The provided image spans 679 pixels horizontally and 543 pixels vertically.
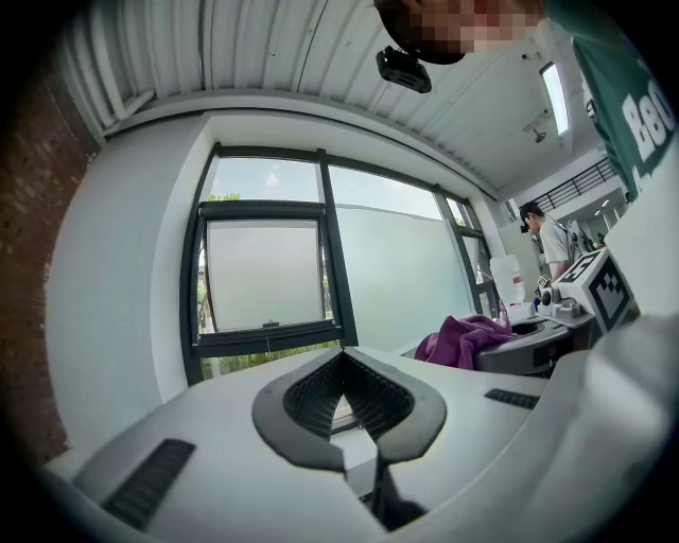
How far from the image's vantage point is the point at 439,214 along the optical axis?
1.810 m

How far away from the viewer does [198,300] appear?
715 millimetres

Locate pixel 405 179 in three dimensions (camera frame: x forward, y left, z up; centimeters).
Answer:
(164.1, -76.0, 106.3)

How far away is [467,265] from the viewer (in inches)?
64.47

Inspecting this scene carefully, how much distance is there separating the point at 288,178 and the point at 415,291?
4.630 feet

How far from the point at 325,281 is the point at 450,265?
143.1cm

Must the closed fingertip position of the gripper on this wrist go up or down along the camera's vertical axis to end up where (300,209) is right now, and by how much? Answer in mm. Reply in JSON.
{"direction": "up", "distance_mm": 456}

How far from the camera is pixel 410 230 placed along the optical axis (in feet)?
4.800

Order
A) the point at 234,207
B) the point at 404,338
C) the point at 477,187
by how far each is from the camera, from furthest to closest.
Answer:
1. the point at 477,187
2. the point at 404,338
3. the point at 234,207

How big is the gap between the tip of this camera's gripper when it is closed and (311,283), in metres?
1.021

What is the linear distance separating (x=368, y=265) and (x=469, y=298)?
1.432m

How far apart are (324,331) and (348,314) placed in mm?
170

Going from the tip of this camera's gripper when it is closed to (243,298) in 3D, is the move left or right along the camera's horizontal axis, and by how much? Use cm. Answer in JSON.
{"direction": "left", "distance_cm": 63.0}

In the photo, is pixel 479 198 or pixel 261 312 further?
pixel 479 198

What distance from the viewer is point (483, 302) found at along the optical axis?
5.649 feet

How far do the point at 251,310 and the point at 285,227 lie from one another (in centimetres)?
60.2

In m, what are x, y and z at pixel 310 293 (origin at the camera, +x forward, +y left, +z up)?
(1.102, 0.210, -0.157)

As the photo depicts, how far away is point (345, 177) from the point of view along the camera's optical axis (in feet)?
4.373

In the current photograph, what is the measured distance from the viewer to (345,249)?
45.39 inches

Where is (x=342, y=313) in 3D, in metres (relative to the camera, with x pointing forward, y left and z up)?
(0.897, -0.010, -0.244)

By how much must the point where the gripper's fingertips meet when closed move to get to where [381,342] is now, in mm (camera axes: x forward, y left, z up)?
(999, -295, -475)

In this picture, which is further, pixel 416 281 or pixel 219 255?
pixel 416 281

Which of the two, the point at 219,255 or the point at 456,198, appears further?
the point at 456,198

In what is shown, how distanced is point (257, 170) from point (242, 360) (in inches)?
54.11

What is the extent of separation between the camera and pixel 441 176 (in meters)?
1.702

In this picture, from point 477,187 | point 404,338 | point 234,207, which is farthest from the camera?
point 477,187

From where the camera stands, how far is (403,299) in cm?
126.3
